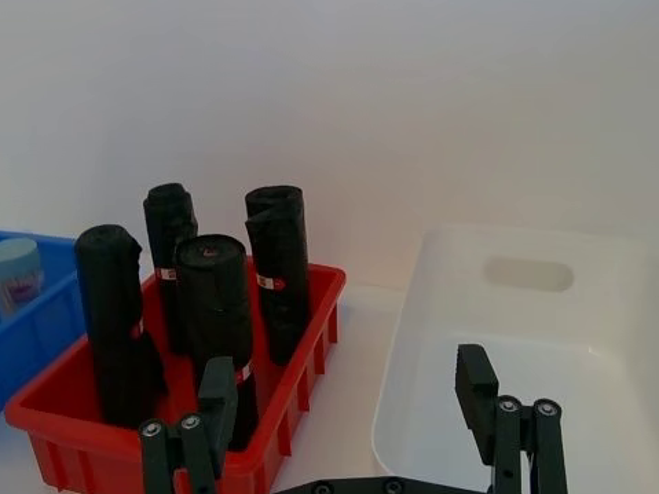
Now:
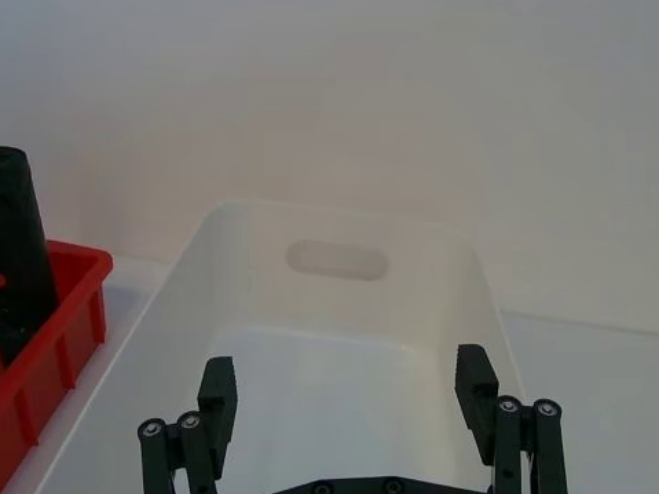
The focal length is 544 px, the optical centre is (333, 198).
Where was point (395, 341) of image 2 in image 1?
[583, 347]
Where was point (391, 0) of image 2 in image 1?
[566, 58]
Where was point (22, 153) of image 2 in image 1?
[298, 190]
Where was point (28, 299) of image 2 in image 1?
[296, 300]
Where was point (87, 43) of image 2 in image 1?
[317, 110]
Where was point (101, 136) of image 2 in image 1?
[322, 182]
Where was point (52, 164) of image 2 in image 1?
hidden
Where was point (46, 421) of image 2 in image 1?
[309, 396]
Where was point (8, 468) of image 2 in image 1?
[295, 424]
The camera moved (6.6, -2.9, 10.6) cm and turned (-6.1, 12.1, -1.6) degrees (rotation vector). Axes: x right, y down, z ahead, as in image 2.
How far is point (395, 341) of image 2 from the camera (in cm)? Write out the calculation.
Same point in image 1: (583, 347)
Lens distortion: small
Corrected for the turn = (583, 347) rotated by (6.1, -12.1, 1.6) degrees = (447, 283)
Disparity in y = 283 - 341 = -58 px
Pixels from centre = 283 - 198 = 85 px
Depth = (focal length * move down - pixels from centre * move ahead) / disparity = (544 * (-2.9) - 85 * 10.6) / (-58) = (-1577.6 - 901) / (-58) = -2478.6 / (-58) = 42.7 cm
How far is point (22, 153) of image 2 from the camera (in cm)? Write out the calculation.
Same point in image 1: (298, 190)
Lens distortion: small
Corrected for the turn = (298, 190) rotated by (6.1, -12.1, 1.6) degrees = (180, 127)
Disparity in x = 180 - 22 = 158 px
Pixels from centre = 180 - 333 = -153 px
Depth = (focal length * move right - pixels from centre * move ahead) / disparity = (544 * 6.6 - (-153) * 10.6) / 158 = (3590.4 - (-1621.8)) / 158 = 5212.2 / 158 = 33.0 cm
